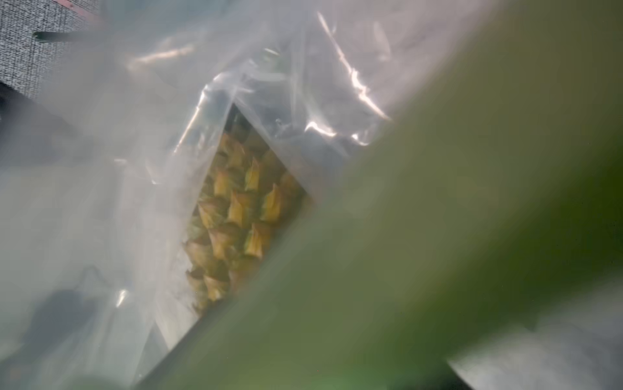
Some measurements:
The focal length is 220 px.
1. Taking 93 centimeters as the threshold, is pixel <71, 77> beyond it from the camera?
no
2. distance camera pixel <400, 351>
7.1 centimeters
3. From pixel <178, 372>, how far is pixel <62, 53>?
76.2 centimeters
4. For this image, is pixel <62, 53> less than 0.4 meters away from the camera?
no
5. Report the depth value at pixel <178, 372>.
6.0 centimeters
